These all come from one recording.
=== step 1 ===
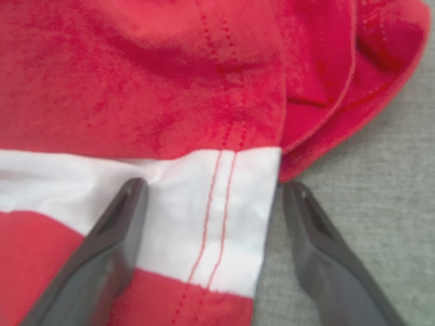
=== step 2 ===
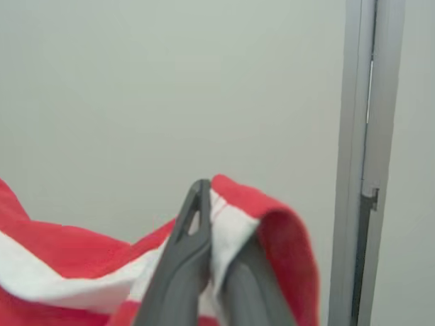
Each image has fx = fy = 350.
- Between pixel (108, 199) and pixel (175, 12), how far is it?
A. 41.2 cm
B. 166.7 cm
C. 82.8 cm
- A
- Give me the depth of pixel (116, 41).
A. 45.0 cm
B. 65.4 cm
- B
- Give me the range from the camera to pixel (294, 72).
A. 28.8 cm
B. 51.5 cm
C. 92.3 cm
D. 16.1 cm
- B
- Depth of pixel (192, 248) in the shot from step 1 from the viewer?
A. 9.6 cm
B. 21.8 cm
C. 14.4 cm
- A
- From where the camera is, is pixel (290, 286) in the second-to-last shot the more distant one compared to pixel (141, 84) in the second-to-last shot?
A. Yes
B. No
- B
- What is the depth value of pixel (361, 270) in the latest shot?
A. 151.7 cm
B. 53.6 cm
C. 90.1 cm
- B
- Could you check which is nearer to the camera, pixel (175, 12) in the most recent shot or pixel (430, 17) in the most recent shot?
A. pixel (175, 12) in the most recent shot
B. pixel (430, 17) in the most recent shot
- B
